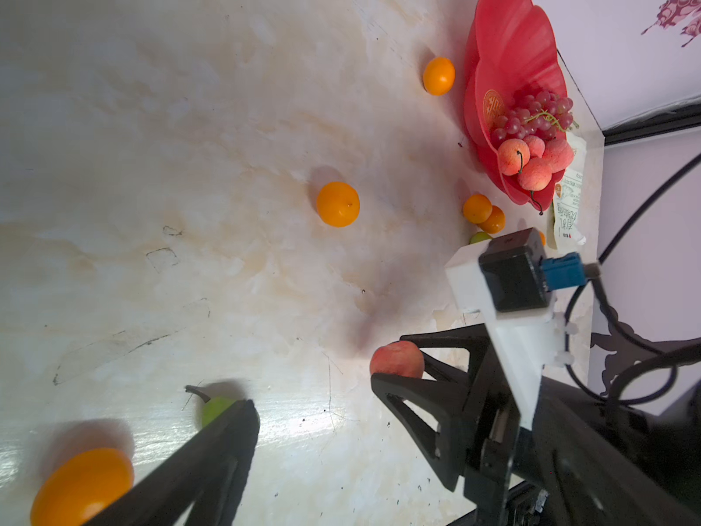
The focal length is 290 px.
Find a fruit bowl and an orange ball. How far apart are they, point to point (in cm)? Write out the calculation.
Fruit bowl: at (512, 48), depth ≈ 40.0 cm
Orange ball: at (337, 196), depth ≈ 21.2 cm
Difference in the image plane ≈ 29.9 cm
Depth difference = 40.0 − 21.2 = 18.8 cm
Total distance = √(difference in the image plane² + depth difference²) = √(29.9² + 18.8²) = 35.3 cm
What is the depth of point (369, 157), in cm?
26.4
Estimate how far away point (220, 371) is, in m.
0.19
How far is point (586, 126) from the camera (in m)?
0.66
